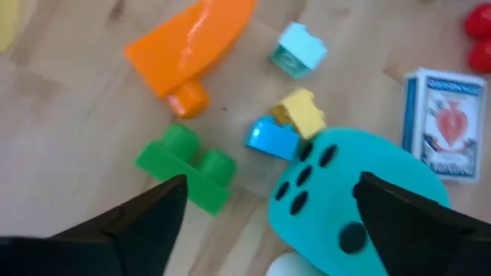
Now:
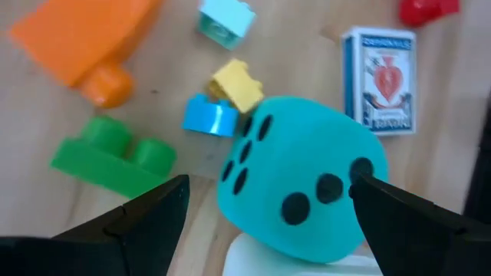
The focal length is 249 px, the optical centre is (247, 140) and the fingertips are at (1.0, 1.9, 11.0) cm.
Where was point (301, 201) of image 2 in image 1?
[359, 231]
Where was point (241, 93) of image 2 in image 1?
[305, 120]
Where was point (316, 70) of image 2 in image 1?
[376, 106]
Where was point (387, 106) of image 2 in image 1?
[448, 150]
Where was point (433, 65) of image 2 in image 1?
out of view
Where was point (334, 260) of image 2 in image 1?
out of view
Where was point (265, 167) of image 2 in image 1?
[327, 193]
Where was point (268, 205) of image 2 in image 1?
[327, 231]
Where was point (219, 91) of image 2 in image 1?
[283, 116]
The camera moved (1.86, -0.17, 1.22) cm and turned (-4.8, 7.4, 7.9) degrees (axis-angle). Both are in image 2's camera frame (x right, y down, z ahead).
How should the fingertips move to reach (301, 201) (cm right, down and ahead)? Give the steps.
In image 1: (359, 231)
Lens distortion: small
Without the rotation = (359, 231) rotated by (4.8, -7.4, -7.9) degrees = (329, 191)
Disparity in x = 329 - 301 = 28 px
Pixels from centre = 329 - 247 = 82 px
Depth = (focal length * move right - pixels from centre * move ahead) / disparity = (249 * 1.86 - 82 * 1.22) / 28 = (463.14 - 100.04) / 28 = 363.1 / 28 = 13.0 cm
Right of the camera = (x - centre x) * depth / focal length = (301 - 247) * 13.0 / 249 = 2.8 cm
Down from the camera = (y - centre y) * depth / focal length = (201 - 140) * 13.0 / 249 = 3.2 cm
Offset = (right, down, depth) - fingertips = (2.8, 3.2, 13.0) - (1.0, 1.9, 11.0) = (1.8, 1.3, 2.0) cm
Between the fingers? no
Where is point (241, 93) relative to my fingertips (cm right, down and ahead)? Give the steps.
In image 1: (305, 120)
Lens distortion: small
Without the rotation = (305, 120) rotated by (4.8, -7.4, -7.9) degrees = (268, 94)
Disparity in x = 268 - 241 = 27 px
Pixels from centre = 268 - 247 = 21 px
Depth = (focal length * move right - pixels from centre * move ahead) / disparity = (249 * 1.86 - 21 * 1.22) / 27 = (463.14 - 25.62) / 27 = 437.52 / 27 = 16.2 cm
Right of the camera = (x - centre x) * depth / focal length = (241 - 247) * 16.2 / 249 = -0.4 cm
Down from the camera = (y - centre y) * depth / focal length = (93 - 140) * 16.2 / 249 = -3.1 cm
Offset = (right, down, depth) - fingertips = (-0.4, -3.1, 16.2) - (1.0, 1.9, 11.0) = (-1.4, -5.0, 5.2) cm
Between the fingers? no
